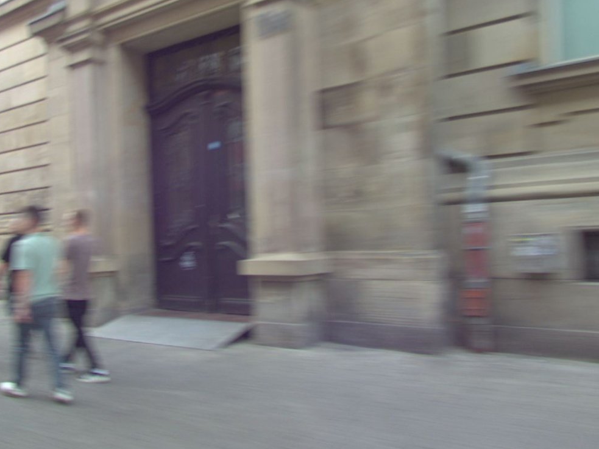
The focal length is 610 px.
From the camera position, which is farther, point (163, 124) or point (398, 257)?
point (163, 124)

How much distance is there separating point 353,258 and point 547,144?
87.7 inches

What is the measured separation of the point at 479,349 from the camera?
6529 mm

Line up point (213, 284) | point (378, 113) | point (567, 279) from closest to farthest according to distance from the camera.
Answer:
point (567, 279) < point (378, 113) < point (213, 284)

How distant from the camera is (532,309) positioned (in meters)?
6.44

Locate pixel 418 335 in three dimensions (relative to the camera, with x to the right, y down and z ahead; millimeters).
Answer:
(1193, 1118, 6518)

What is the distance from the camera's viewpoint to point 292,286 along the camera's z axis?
6.74 m

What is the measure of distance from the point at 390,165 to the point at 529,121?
4.63 feet

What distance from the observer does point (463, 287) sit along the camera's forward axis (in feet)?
22.2

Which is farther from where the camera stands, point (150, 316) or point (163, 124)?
point (163, 124)

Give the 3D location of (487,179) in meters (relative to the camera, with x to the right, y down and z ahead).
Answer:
(1.88, -0.44, 6.63)

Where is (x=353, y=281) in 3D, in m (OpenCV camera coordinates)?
(0.57, 0.62, 6.92)

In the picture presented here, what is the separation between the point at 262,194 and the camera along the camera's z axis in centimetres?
716

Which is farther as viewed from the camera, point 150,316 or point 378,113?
point 150,316

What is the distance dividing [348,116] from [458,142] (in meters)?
1.23

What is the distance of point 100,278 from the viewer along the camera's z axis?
572 cm

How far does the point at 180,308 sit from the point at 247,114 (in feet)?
9.54

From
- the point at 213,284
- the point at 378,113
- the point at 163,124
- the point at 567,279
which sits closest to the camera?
the point at 567,279

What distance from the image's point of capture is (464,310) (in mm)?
6777

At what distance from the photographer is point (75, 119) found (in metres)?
8.76

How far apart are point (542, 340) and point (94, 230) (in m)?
4.52

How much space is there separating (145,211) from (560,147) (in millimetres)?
5445

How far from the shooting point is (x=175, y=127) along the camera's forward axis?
29.3 feet
